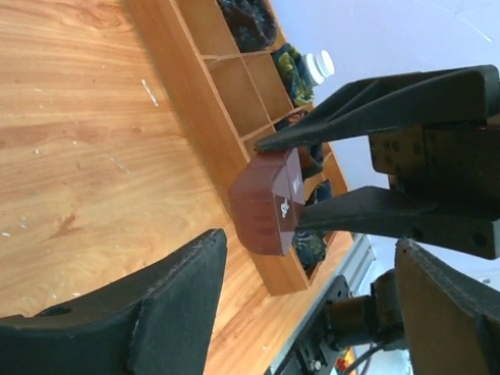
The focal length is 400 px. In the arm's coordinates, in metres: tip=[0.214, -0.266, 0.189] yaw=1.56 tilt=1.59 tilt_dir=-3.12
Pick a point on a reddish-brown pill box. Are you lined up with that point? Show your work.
Reddish-brown pill box: pixel (267, 194)
Where the gripper would land if lowered vertically: (25, 333)
Gap right in the image ≈ -0.004 m
Gap up in the image ≈ 0.030 m
Image right, in the arm's axes = (cos(yaw), sin(yaw)) = (cos(1.56), sin(1.56)) = (0.011, 1.000)
Image up, in the arm's axes = (-sin(yaw), cos(yaw)) = (-1.000, 0.011)
Move = gap right · image right + gap up · image up = -0.004 · (0.011, 1.000) + 0.030 · (-1.000, 0.011) = (-0.030, -0.004) m
Target = tip + move = (0.214, -0.266) + (-0.030, -0.004) = (0.184, -0.270) m
Distance to move = √((-0.030)² + (-0.004)²) = 0.030 m
Lined up (within 0.02 m)? 0.030 ≥ 0.02, so no
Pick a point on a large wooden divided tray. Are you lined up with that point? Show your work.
Large wooden divided tray: pixel (217, 97)
Where the gripper would land if lowered vertically: (25, 333)
Gap right in the image ≈ 0.036 m
Gap up in the image ≈ 0.233 m
Image right, in the arm's axes = (cos(yaw), sin(yaw)) = (cos(1.56), sin(1.56)) = (0.011, 1.000)
Image up, in the arm's axes = (-sin(yaw), cos(yaw)) = (-1.000, 0.011)
Move = gap right · image right + gap up · image up = 0.036 · (0.011, 1.000) + 0.233 · (-1.000, 0.011) = (-0.233, 0.039) m
Target = tip + move = (0.214, -0.266) + (-0.233, 0.039) = (-0.019, -0.227) m
Distance to move = √((-0.233)² + 0.039²) = 0.236 m
Lined up (within 0.02 m)? 0.236 ≥ 0.02, so no
